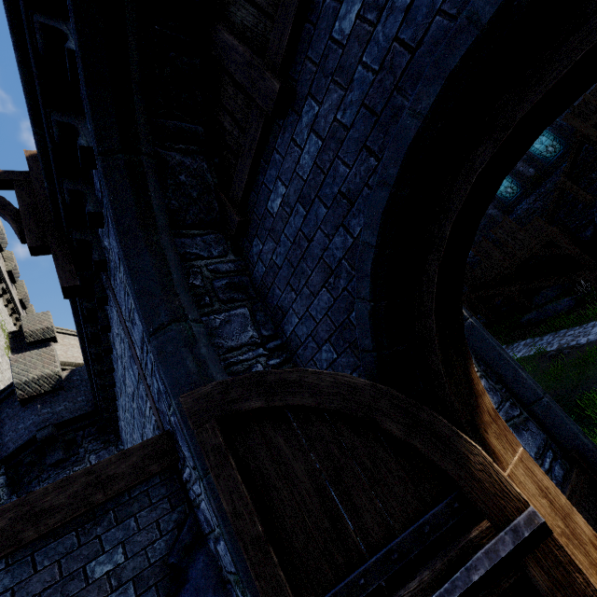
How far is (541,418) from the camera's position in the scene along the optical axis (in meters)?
3.94

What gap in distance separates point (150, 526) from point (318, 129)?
4.71 meters

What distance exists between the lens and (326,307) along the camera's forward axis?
2.54 m

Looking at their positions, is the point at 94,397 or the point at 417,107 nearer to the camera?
the point at 417,107

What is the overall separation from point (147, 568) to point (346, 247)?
4.21 metres

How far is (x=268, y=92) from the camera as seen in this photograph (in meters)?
2.33

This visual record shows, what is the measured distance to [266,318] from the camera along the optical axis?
3.27 meters

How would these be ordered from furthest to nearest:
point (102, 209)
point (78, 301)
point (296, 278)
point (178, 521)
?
point (78, 301)
point (102, 209)
point (178, 521)
point (296, 278)

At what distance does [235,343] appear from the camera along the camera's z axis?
2.95 meters

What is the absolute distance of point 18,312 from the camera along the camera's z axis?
67.3ft

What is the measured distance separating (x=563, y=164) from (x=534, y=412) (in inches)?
865

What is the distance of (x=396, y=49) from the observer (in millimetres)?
1667

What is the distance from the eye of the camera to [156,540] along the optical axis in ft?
11.8

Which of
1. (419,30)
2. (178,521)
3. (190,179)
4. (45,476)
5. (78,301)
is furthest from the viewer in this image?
(45,476)

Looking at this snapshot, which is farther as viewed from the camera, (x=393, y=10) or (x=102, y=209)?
(x=102, y=209)

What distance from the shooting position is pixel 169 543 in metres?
3.61

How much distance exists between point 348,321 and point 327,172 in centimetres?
115

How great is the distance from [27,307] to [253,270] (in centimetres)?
2790

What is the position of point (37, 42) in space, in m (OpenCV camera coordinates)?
(-2.93, -2.87, 3.35)

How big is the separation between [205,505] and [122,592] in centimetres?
129

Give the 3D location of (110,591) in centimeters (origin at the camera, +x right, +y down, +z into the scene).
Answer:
(-202, 315, 320)

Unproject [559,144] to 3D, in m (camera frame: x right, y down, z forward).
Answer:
(16.16, -9.57, 18.50)

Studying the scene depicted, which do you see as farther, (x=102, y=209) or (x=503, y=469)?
(x=102, y=209)
